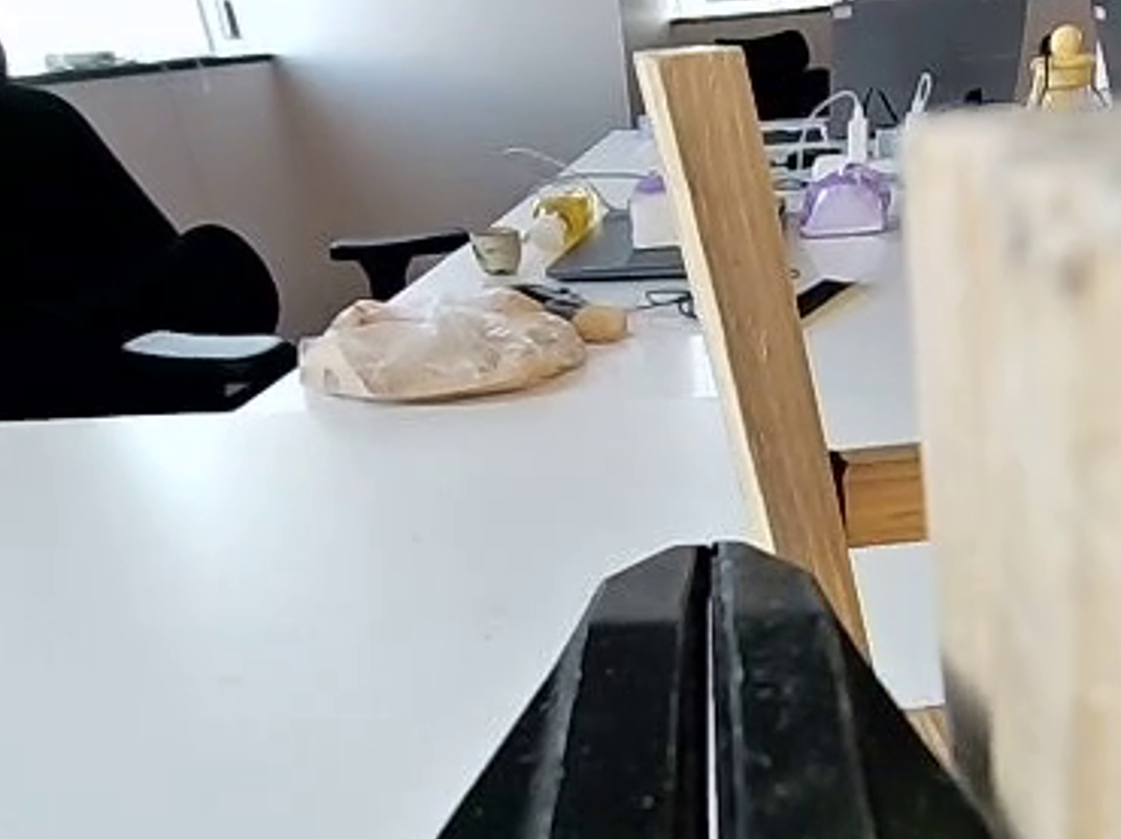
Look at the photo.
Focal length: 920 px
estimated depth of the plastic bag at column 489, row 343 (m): 0.68
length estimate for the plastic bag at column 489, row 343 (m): 0.20
